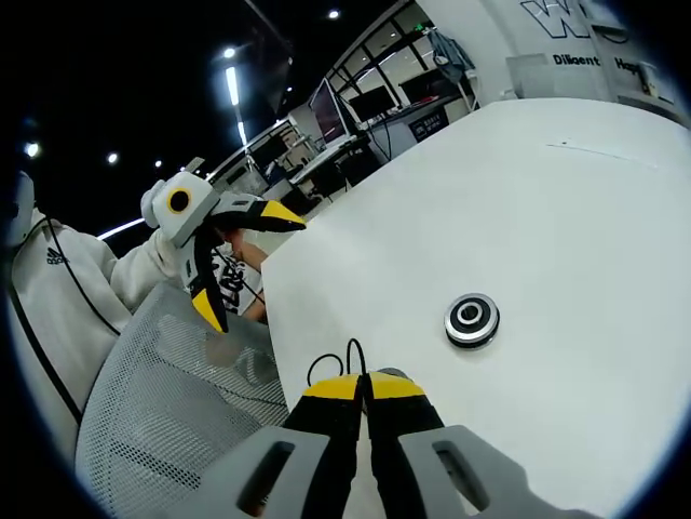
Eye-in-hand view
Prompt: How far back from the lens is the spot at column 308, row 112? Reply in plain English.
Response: The depth of the spot at column 308, row 112 is 466.3 centimetres.

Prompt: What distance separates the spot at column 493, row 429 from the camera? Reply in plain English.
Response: The spot at column 493, row 429 lies at roughly 9.4 centimetres from the camera.

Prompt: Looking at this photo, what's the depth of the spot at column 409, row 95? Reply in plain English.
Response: Seen from the camera, the spot at column 409, row 95 lies at a depth of 275.3 centimetres.

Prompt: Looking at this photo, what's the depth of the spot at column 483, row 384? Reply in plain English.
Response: From the lens, the spot at column 483, row 384 is about 12.3 centimetres away.

